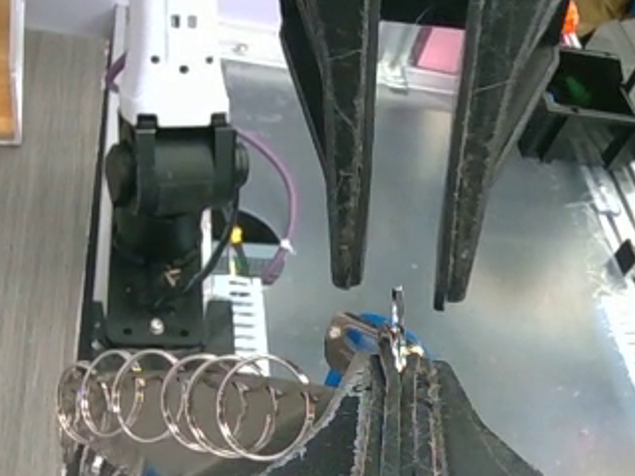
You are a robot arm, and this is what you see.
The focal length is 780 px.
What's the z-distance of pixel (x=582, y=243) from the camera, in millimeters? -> 788 millimeters
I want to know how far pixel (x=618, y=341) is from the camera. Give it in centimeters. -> 71.1 centimeters
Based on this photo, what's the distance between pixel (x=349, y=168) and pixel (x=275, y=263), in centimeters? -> 52.1 centimeters
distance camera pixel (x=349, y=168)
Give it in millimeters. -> 150 millimeters
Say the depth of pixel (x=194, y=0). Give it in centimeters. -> 49.7 centimeters
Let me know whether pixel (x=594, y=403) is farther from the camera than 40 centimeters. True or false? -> True
